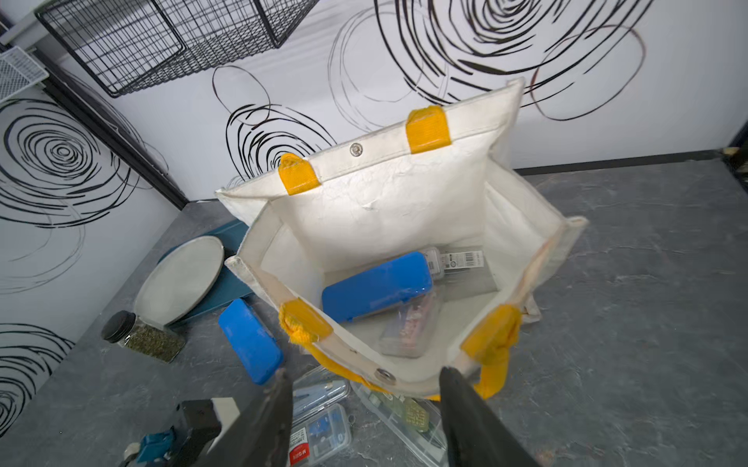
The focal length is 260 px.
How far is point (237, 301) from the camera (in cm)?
46.2
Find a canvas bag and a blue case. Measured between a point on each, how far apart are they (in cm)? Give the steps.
Canvas bag: pixel (344, 209), depth: about 30.0 cm
Blue case: pixel (250, 339), depth: about 40.7 cm
Offset in the image plane: about 23.7 cm
Depth offset = 40.7 - 30.0 = 10.7 cm
Distance = sqrt(offset in the image plane^2 + depth offset^2) = sqrt(23.7^2 + 10.7^2) = 26.0 cm
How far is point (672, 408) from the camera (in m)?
0.238
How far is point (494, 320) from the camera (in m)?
0.156
